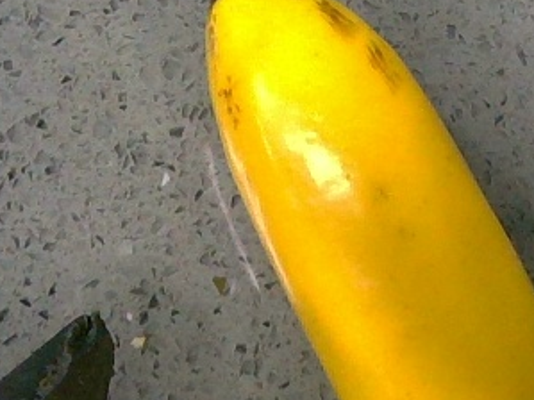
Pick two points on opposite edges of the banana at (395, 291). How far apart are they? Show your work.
True size ≈ 3.6 cm
Edges: (304, 327), (512, 246)
Size in the image = √((512 - 304)² + (327 - 246)²) = 223 px
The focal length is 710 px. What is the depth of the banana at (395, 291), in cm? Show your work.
Depth = focal length × true size / size in the image = 710 × 3.6 / 223 = 11.5 cm
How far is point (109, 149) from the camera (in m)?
0.14
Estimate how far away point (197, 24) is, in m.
0.15
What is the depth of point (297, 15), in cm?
11.2
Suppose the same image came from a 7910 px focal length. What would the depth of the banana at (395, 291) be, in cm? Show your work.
Depth = focal length × true size / size in the image = 7910 × 3.6 / 223 = 127.7 cm
